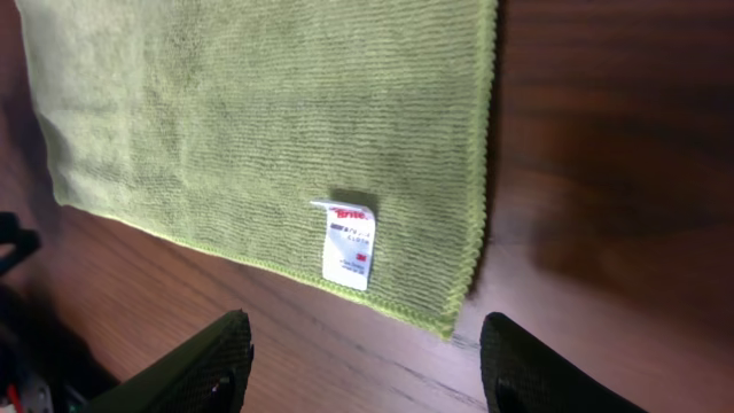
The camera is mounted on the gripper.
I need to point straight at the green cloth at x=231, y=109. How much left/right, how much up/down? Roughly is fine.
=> left: 6 cm, up: 4 cm
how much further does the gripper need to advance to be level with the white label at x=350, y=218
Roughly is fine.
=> 5 cm
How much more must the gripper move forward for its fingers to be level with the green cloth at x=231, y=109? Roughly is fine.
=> 9 cm
